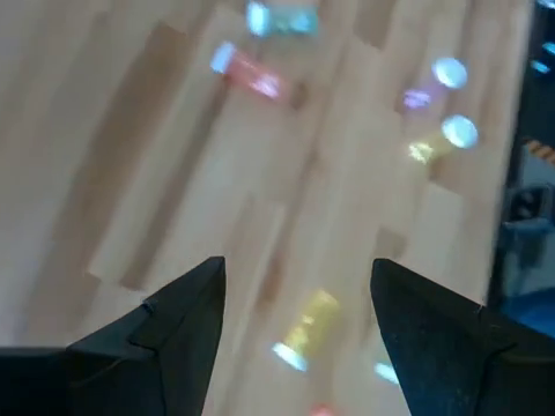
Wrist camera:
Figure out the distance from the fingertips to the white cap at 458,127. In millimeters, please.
298 millimeters
